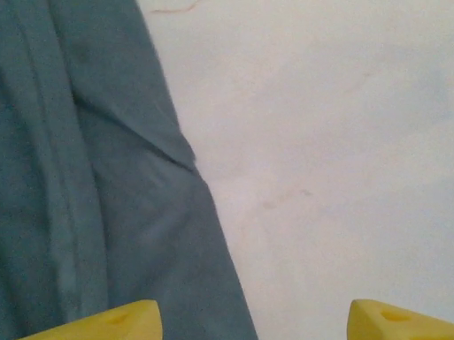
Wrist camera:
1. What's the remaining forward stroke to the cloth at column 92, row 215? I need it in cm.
Approximately 11.4 cm
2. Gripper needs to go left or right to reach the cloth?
Left
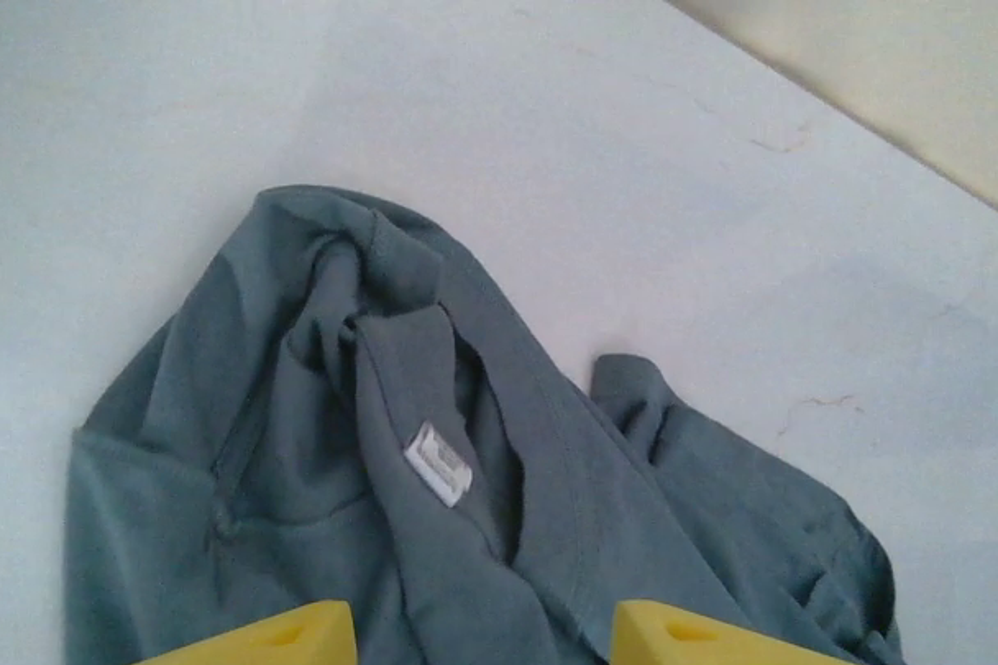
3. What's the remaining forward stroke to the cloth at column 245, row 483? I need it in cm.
Approximately 10.8 cm
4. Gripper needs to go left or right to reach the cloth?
Left
